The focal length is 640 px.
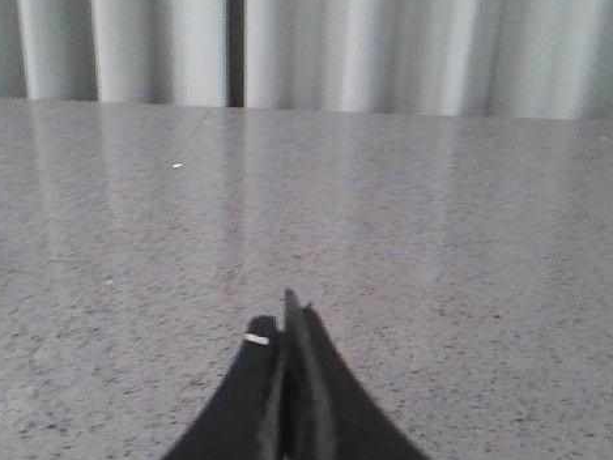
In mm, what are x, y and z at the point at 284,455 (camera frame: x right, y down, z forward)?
(-3, 30, 87)

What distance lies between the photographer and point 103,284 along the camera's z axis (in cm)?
38.1

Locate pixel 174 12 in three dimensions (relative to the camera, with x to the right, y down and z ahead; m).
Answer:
(-0.153, -0.253, 0.729)

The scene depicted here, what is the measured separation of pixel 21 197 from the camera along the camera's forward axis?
1.615 ft

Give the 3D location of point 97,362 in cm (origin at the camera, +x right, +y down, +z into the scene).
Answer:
(-10.2, 6.4, 31.5)

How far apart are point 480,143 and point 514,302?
309 millimetres

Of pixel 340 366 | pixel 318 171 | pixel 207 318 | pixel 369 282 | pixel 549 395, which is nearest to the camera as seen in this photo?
pixel 340 366

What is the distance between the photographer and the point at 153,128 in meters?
0.667

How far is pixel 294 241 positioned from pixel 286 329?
0.334m

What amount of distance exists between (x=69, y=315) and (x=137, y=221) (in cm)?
12.3

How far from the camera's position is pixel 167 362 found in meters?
0.318

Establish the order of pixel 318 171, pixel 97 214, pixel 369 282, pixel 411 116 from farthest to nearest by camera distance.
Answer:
pixel 411 116 → pixel 318 171 → pixel 97 214 → pixel 369 282

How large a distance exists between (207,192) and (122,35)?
321 millimetres

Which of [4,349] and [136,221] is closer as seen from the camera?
[4,349]

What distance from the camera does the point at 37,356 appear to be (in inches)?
12.49

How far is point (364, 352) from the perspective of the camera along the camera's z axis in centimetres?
33.1

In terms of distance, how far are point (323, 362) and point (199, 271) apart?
0.311 meters

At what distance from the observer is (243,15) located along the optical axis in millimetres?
720

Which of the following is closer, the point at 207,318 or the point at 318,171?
the point at 207,318

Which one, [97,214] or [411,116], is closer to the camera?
[97,214]

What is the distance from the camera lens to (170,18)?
738 millimetres

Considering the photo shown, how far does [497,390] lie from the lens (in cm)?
31.1

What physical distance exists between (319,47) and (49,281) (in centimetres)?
45.9
